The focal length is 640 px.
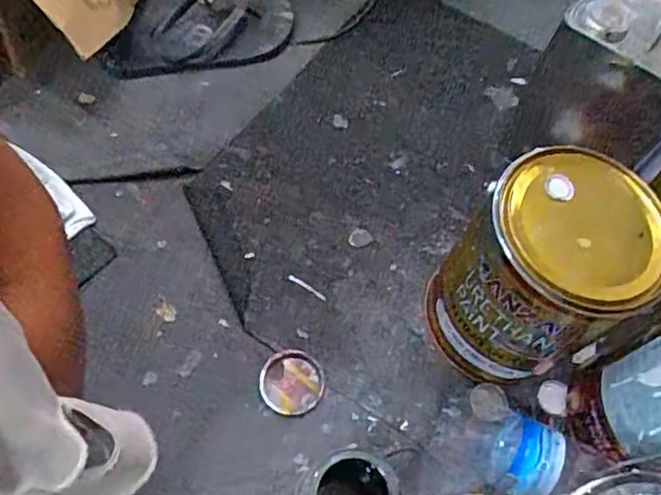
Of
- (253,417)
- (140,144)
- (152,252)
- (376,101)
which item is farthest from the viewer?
(376,101)

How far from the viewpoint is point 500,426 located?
2.079 feet

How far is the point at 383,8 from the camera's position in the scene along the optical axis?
0.977 metres

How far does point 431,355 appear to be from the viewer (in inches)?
26.60

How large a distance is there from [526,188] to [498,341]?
0.147m

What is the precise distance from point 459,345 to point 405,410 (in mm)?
85

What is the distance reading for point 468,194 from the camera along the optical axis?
775 millimetres

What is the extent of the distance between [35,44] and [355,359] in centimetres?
50.9

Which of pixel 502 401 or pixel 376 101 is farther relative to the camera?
pixel 376 101

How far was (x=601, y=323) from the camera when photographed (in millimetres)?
522

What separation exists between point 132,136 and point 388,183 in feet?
1.063

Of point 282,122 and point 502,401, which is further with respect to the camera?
point 282,122

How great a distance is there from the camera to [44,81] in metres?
0.775

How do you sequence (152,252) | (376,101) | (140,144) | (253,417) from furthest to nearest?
(376,101) → (140,144) → (152,252) → (253,417)

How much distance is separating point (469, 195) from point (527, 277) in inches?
10.53

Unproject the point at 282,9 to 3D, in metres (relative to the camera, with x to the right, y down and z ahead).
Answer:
(-0.071, -0.353, 0.952)

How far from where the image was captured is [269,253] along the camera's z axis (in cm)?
72.5

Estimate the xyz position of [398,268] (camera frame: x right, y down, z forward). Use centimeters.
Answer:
(7.8, 2.4, 73.1)

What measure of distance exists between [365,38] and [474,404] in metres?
0.558

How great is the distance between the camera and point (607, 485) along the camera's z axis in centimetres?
43.0

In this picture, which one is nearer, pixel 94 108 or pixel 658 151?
pixel 658 151

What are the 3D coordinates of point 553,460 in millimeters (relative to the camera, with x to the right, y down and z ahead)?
(204, 196, 586)

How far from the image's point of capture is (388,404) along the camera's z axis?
2.118ft
